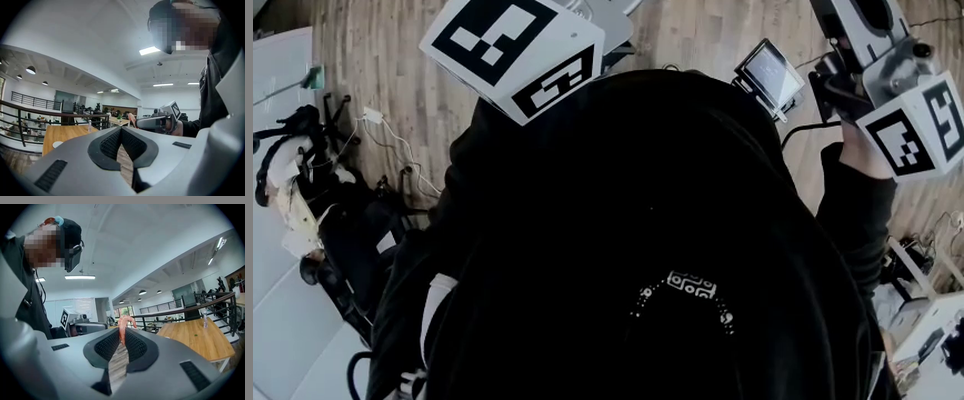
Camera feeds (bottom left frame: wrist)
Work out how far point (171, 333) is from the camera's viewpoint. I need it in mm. Roughly 642 millimeters from the viewpoint.
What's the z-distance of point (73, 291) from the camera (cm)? 228 centimeters from the camera.
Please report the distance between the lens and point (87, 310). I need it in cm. The depth is 244 centimeters.
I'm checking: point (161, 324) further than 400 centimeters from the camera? Yes
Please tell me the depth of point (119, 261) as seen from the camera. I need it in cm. Around 221 centimeters.
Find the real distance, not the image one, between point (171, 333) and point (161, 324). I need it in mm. They're about 7581 millimeters apart.
